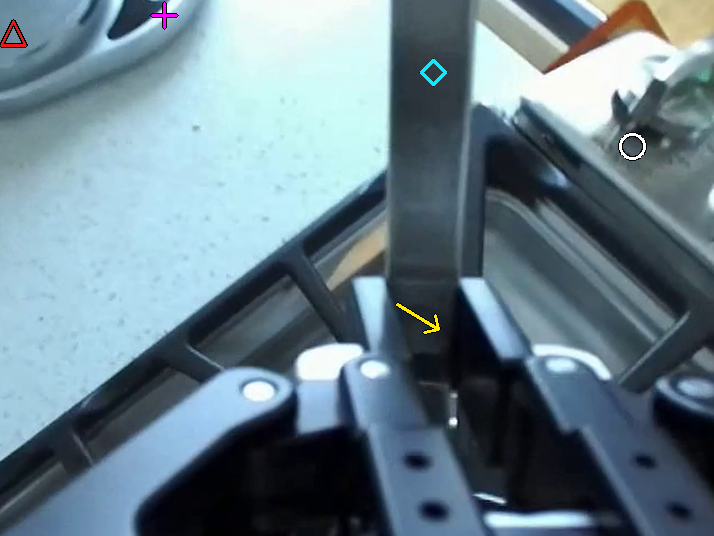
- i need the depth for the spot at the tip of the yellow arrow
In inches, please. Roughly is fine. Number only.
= 6
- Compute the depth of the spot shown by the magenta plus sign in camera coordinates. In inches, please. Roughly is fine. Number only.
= 19
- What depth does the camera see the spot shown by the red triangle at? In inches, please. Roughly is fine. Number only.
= 18
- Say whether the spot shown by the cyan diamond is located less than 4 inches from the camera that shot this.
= No.
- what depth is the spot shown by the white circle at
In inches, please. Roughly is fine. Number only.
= 16
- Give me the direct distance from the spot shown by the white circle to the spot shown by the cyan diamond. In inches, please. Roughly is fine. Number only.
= 12
